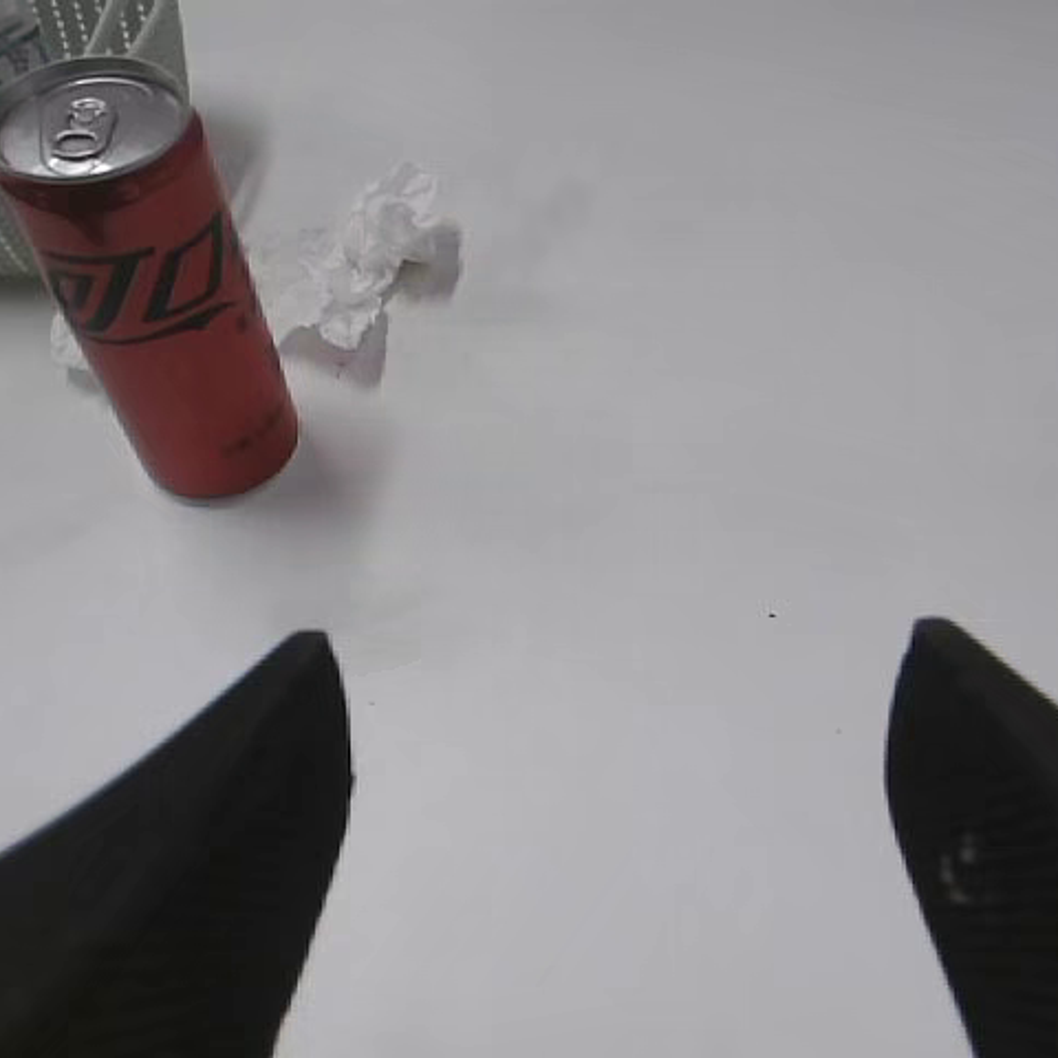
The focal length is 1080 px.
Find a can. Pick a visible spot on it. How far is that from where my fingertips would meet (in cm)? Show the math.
Where the fingertips would meet: pixel (627, 715), depth ≈ 12.1 cm
Can: pixel (95, 142), depth ≈ 28.0 cm
Forward = object depth - fingertip depth = 28.0 - 12.1 = 15.9 cm
Right of the fingertips ≈ -13.8 cm
Down from the fingertips ≈ -11.4 cm
Total distance = √(forward² + right² + down²) = √(15.9² + (-13.8)² + (-11.4)²) = 23.9 cm
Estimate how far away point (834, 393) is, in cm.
43.0
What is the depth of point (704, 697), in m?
0.35
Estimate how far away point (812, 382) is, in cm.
43.2
